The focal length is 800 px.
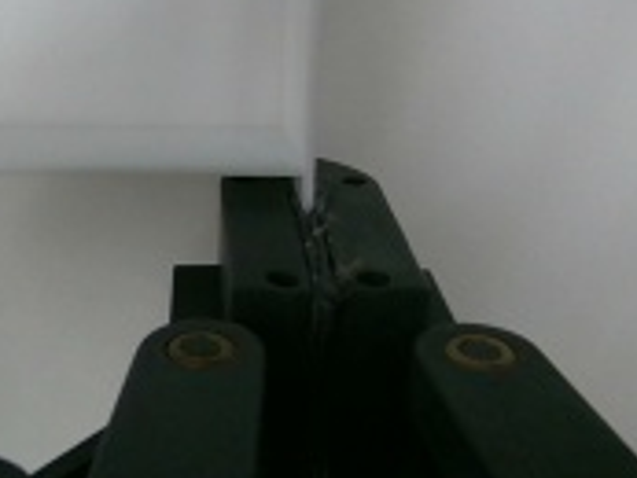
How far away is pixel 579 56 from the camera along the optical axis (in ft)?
0.567

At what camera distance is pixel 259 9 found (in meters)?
0.162

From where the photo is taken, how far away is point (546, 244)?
0.595ft

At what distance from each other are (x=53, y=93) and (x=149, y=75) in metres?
0.021

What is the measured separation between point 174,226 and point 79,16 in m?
0.048

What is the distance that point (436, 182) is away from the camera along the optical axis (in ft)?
0.573

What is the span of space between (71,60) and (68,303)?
52 mm

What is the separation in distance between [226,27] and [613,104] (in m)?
0.084

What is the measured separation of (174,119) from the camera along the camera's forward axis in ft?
0.541

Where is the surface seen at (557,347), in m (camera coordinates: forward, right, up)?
(0.187, 0.052, -0.024)

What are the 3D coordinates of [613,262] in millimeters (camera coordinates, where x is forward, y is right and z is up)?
(185, 64, -5)

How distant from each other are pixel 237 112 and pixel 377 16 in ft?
0.115

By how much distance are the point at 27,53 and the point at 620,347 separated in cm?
14.5

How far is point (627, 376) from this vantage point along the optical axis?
0.191 m

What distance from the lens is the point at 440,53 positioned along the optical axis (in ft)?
0.554

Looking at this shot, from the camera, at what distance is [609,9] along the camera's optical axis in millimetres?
171

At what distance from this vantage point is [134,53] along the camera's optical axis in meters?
0.161

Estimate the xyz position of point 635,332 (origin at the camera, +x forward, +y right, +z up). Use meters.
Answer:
(0.189, 0.070, -0.021)
